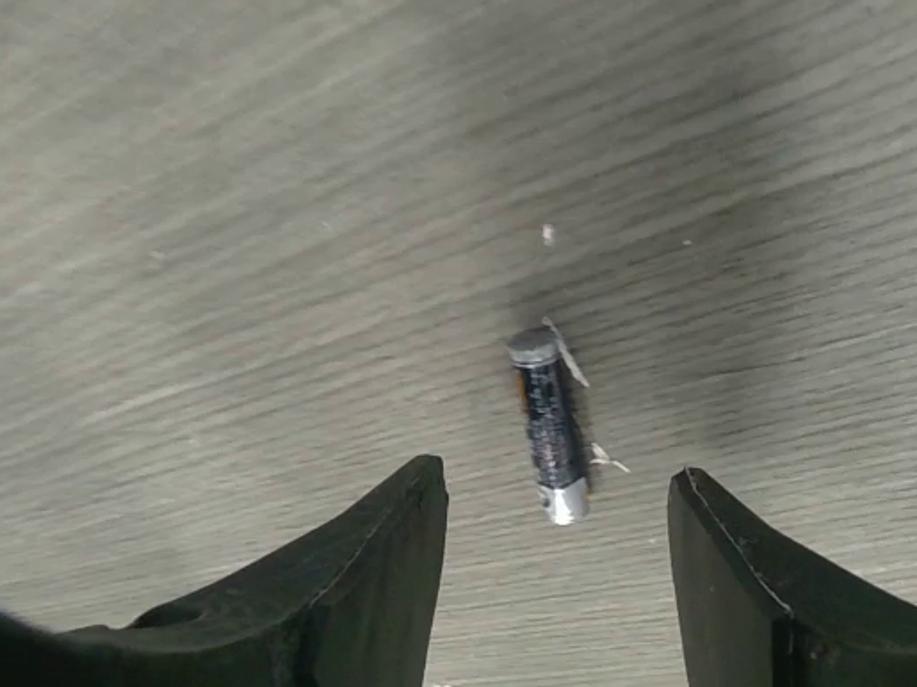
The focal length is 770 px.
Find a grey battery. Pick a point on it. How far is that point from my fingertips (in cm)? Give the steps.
Where the fingertips would meet: at (554, 477), depth ≈ 14.9 cm
Grey battery: at (558, 454), depth ≈ 16.1 cm
Ahead = object depth - fingertip depth = 16.1 - 14.9 = 1.2 cm
Right of the fingertips ≈ 0.1 cm
Down from the fingertips ≈ -0.3 cm
Total distance = sqrt(ahead^2 + right^2 + down^2) = sqrt(1.2^2 + 0.1^2 + (-0.3)^2) = 1.2 cm
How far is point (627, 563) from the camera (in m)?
0.180
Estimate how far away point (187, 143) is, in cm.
15.8
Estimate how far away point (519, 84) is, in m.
0.136
